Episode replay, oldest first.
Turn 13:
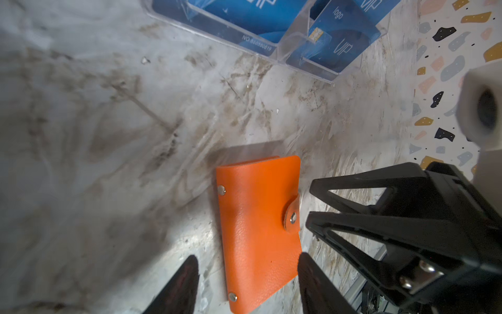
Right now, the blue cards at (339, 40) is 18 cm from the gripper tips.
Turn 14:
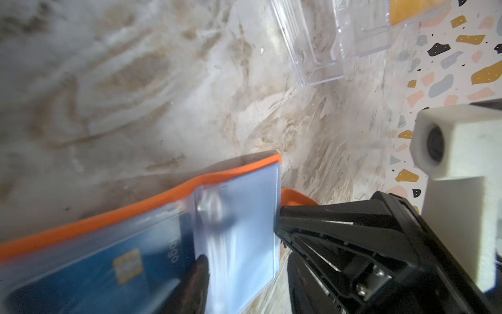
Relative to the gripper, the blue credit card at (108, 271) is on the left.
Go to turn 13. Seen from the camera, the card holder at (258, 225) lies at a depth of 13 cm.
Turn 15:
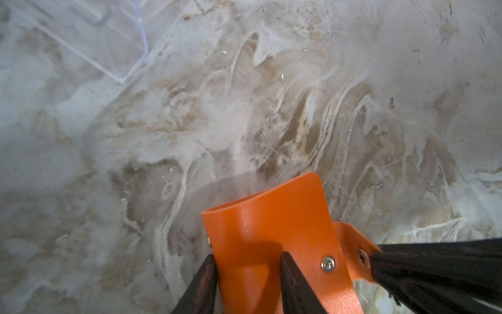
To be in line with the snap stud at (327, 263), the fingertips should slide 5 cm to the right.
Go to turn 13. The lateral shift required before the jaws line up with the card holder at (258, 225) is 1 cm to the right.
